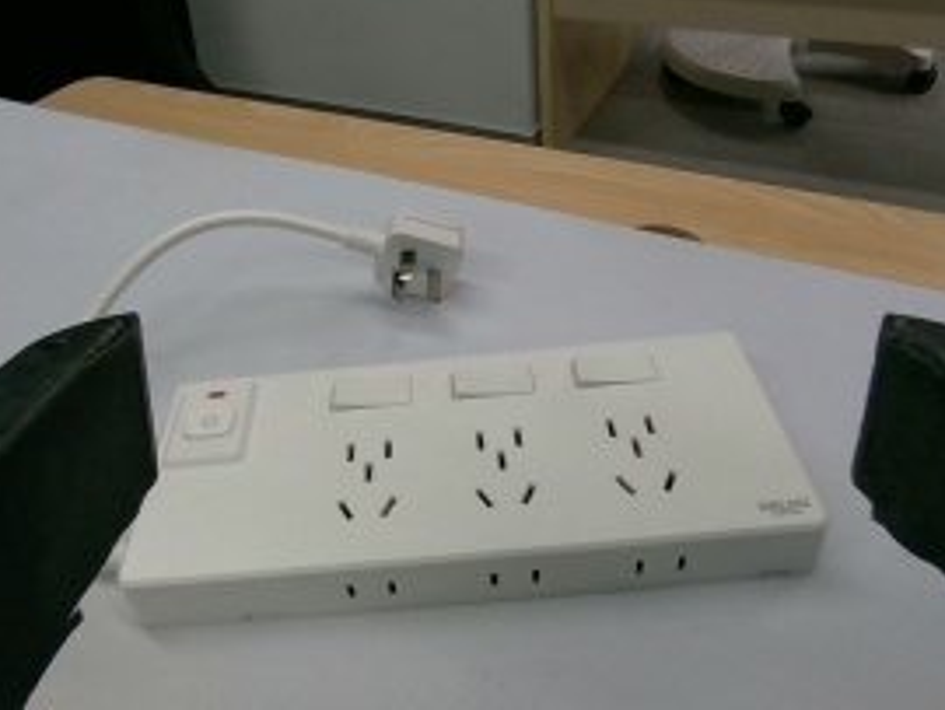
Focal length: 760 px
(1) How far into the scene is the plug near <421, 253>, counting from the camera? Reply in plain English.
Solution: In camera coordinates, the plug near <421, 253> has a depth of 33.8cm.
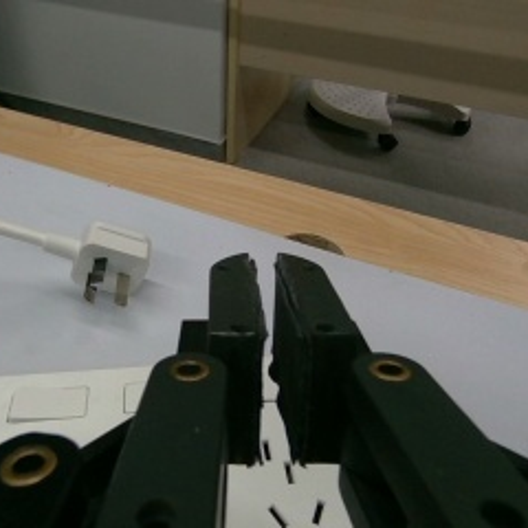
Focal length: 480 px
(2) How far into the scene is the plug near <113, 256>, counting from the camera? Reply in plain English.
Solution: In camera coordinates, the plug near <113, 256> has a depth of 24.3cm.
